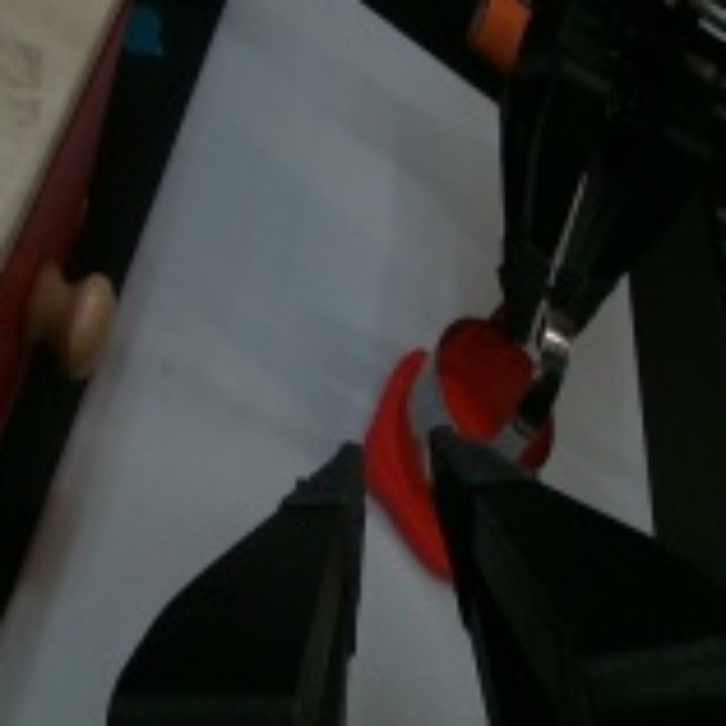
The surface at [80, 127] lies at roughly 196 mm from the camera.
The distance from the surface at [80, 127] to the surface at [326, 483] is 119 mm.
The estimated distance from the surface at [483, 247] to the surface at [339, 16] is 131 mm.
